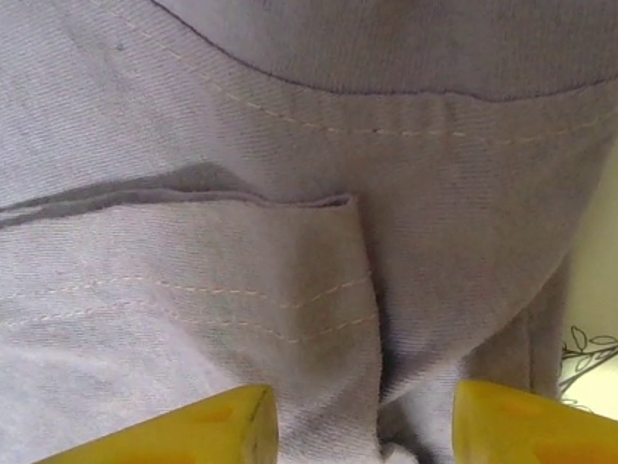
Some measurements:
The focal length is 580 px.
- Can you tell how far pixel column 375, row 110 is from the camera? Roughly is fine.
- ~8cm
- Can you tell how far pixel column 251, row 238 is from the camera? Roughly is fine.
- ~9cm
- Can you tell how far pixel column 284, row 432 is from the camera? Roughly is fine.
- ~11cm
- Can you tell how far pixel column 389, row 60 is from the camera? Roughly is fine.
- ~8cm
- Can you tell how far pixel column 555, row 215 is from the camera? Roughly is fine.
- ~8cm
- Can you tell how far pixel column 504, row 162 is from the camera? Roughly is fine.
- ~8cm
